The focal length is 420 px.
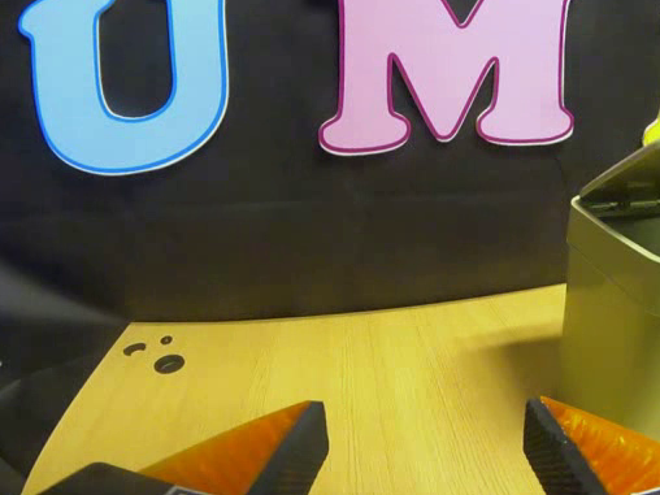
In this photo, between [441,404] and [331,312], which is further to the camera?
[331,312]

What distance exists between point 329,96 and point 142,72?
190 millimetres

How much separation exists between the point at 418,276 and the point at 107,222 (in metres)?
0.396

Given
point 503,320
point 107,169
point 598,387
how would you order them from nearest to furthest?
1. point 598,387
2. point 107,169
3. point 503,320

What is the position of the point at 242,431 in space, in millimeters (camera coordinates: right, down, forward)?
(-31, 67, 122)

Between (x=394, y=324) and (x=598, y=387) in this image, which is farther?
(x=394, y=324)

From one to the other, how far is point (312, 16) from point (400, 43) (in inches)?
3.42

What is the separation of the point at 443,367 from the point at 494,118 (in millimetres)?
327

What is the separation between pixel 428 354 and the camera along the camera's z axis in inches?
19.40

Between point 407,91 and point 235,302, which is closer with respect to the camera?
point 407,91

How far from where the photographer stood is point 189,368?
20.74 inches

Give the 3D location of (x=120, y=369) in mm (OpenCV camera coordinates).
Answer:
(-311, 200, 526)

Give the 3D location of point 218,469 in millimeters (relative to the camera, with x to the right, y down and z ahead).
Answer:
(-34, 70, 98)

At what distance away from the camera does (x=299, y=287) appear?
0.523 meters

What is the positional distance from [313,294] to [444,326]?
0.182m

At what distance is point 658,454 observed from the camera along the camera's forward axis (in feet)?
0.243

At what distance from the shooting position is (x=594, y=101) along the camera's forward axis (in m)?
0.361

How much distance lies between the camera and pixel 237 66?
1.142 feet

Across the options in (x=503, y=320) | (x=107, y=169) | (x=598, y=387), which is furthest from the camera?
(x=503, y=320)

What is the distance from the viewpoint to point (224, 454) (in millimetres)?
107

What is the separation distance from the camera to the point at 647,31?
0.993ft

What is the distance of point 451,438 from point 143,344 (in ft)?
1.482

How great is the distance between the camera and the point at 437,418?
1.311ft
